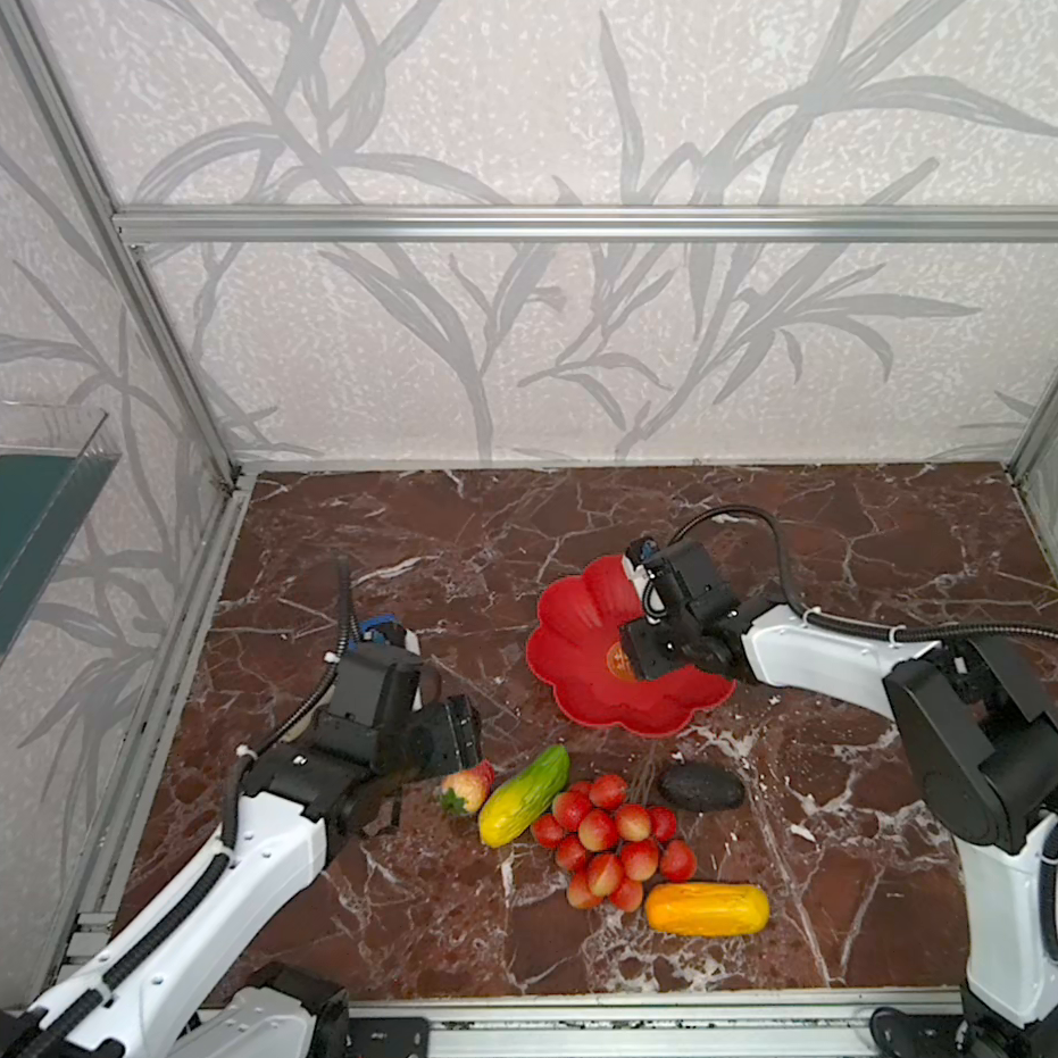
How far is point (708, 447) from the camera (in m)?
1.258
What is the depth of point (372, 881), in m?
0.862
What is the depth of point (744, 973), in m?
0.807
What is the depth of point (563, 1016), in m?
0.788
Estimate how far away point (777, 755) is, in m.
0.953
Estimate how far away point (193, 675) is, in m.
1.020
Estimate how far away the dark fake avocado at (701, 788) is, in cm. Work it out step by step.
Actual size ~ 9.0 cm
Endpoints: (659, 788), (743, 788)
Apparent size = 743 - 659 = 84 px
Focal length ~ 840 px
Depth = focal length * actual size / apparent size = 840 * 9.0 / 84 = 90.0 cm
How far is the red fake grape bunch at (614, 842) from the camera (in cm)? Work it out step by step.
Actual size ~ 12.9 cm
Endpoints: (585, 782), (644, 902)
Apparent size = sqrt((644 - 585)**2 + (902 - 782)**2) = 134 px
Depth = focal length * actual size / apparent size = 840 * 12.9 / 134 = 80.9 cm
